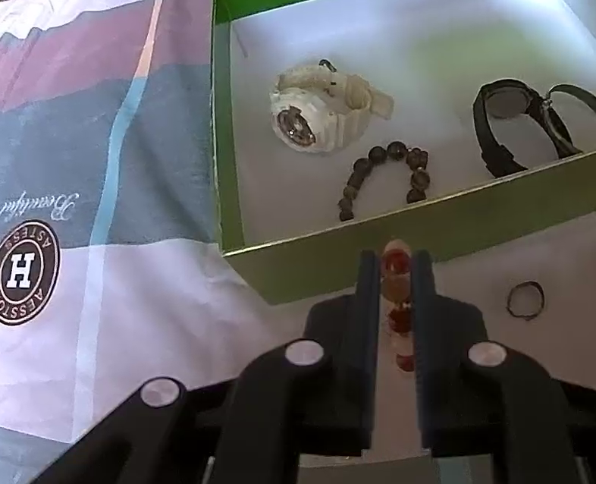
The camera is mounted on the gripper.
1. What is the true 3D distance from the spot at (552, 17) to the spot at (513, 249)?
[A] 207 mm [B] 138 mm
A
2. depth of the spot at (58, 50)
[A] 420 mm [B] 746 mm [C] 133 mm [D] 236 mm
A
3. distance from camera to the spot at (183, 262)?
[A] 280 mm [B] 191 mm
A
4. Farther one, the spot at (552, 17) or the spot at (513, 249)?
[A] the spot at (552, 17) [B] the spot at (513, 249)
A
